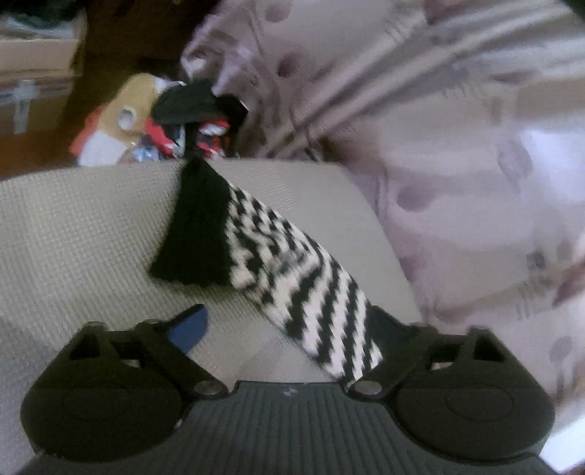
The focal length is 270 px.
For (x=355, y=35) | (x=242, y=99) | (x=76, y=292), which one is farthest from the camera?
(x=242, y=99)

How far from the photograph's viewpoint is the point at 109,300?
4.86 inches

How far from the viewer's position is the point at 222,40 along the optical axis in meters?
0.49

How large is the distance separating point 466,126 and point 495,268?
0.29 meters

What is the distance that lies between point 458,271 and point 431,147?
0.850 ft

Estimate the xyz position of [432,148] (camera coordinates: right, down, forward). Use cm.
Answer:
(25.8, -17.8, 42.4)

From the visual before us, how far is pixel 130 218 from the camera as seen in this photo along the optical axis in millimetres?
153

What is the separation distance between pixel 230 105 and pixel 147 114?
0.648 feet

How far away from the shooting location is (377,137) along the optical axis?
45.2 centimetres

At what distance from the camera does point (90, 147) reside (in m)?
0.46

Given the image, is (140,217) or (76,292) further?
(140,217)

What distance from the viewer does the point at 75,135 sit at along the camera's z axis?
0.45m

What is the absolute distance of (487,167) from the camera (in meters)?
0.40

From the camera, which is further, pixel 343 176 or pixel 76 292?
pixel 343 176

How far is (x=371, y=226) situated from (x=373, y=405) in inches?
17.89

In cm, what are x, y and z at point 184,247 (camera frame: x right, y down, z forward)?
(-7.3, 0.1, 17.4)

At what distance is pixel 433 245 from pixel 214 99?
58.8 centimetres

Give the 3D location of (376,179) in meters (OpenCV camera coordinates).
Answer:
(0.171, -0.133, 0.517)

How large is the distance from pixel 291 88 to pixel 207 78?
0.24 meters

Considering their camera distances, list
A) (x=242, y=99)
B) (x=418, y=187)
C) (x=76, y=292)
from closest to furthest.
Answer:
1. (x=76, y=292)
2. (x=418, y=187)
3. (x=242, y=99)

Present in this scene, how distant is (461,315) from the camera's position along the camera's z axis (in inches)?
19.43

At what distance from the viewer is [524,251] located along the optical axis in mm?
398

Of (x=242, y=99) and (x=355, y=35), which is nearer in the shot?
(x=355, y=35)
